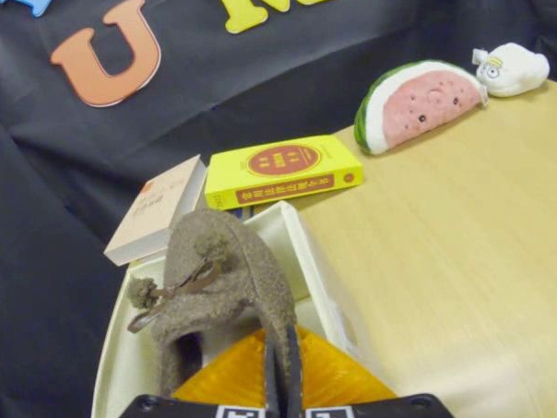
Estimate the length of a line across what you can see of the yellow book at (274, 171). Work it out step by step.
Real size ≈ 26.6 cm
Edge pixels: (205, 184), (354, 157)
Size in the image = √((354 − 205)² + (184 − 157)²) = 151 px
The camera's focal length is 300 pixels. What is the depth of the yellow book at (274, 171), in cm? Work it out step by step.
Depth = focal length × real size ÷ size in the image = 300 × 26.6 ÷ 151 = 52.8 cm
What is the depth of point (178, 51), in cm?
65.7
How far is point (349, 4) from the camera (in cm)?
64.3
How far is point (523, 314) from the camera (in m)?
0.20
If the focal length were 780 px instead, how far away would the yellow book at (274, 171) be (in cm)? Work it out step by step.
Depth = focal length × real size ÷ size in the image = 780 × 26.6 ÷ 151 = 137.4 cm
